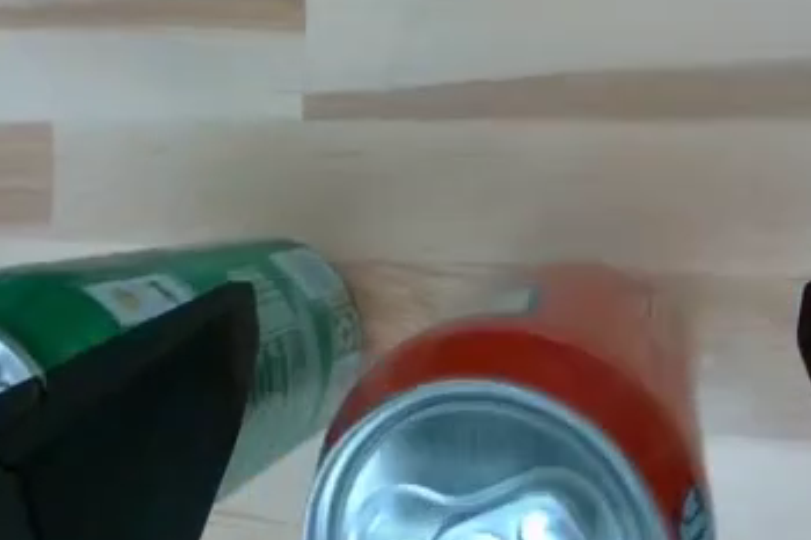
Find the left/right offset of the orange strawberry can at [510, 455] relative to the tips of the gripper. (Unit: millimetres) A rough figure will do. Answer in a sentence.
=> I'd say 3 millimetres to the left.
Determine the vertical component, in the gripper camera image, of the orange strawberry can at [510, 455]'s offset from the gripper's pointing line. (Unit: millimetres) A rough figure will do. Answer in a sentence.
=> I'd say 14 millimetres down.
